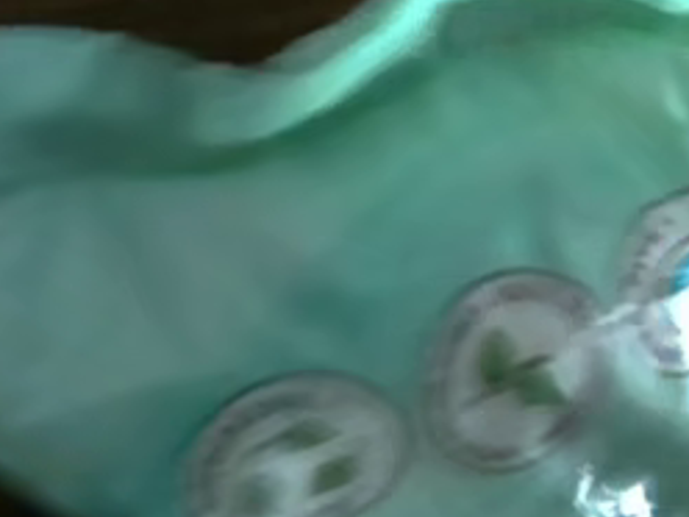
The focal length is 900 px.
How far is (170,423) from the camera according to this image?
0.265 ft

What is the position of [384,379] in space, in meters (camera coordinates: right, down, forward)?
(0.004, 0.011, 0.082)

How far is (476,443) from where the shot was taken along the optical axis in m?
0.085

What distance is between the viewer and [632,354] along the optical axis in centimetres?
8.8

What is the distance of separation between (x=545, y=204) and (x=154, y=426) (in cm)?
4.1

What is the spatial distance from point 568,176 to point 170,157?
0.037 metres

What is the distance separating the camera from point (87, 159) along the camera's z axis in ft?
0.253

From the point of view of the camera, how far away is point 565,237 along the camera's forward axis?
0.280 feet

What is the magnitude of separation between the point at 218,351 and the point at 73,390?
12 millimetres

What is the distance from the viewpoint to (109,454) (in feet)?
0.271

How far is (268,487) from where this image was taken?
8.2 cm

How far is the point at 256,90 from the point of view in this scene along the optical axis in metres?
0.085

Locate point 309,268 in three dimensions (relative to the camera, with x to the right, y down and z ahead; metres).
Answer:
(-0.003, 0.001, 0.080)

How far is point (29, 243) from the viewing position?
0.250ft

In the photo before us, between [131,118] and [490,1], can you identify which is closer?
[131,118]

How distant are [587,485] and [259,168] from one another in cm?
4.4

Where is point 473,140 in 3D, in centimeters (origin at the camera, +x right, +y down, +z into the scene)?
(1.3, -1.1, 8.6)
